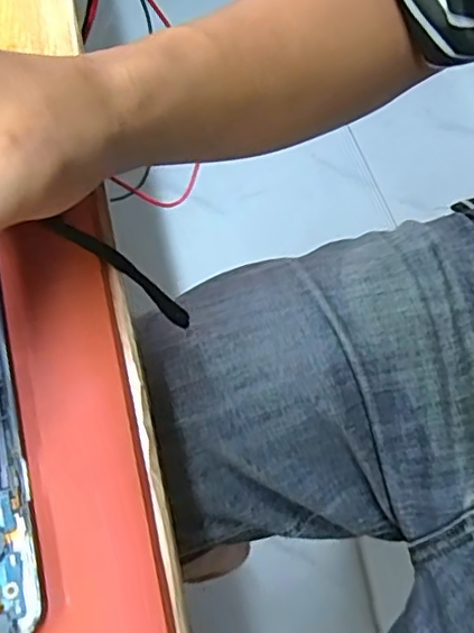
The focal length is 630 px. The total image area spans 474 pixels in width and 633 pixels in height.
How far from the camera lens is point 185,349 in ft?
1.167

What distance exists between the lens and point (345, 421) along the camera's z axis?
13.99 inches

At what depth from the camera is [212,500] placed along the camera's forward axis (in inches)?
13.81

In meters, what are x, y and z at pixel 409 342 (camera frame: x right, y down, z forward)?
(0.099, 0.013, 0.368)

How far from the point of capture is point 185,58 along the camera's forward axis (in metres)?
0.232

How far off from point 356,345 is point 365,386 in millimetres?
24

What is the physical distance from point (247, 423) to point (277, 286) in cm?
8.3

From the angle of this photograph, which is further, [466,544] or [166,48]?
[466,544]

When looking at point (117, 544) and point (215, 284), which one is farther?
point (215, 284)

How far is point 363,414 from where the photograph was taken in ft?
1.203

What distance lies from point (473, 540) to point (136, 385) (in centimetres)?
21.5

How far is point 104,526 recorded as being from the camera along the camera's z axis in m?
0.192

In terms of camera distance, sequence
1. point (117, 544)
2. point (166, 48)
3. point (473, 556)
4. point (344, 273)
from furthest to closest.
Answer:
point (344, 273) → point (473, 556) → point (166, 48) → point (117, 544)

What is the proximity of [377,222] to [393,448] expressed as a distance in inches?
35.60

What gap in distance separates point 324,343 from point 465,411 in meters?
0.085

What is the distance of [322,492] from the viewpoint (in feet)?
1.223

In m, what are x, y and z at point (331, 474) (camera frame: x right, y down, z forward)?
(0.054, 0.087, 0.375)

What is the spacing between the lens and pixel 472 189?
3.989 ft

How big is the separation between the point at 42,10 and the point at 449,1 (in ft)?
0.668

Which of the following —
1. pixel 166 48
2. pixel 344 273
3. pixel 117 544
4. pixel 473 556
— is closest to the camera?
pixel 117 544

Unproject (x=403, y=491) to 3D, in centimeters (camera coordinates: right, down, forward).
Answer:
(9.3, 9.5, 36.8)

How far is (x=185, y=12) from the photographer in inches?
63.49

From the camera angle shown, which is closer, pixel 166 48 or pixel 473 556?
pixel 166 48
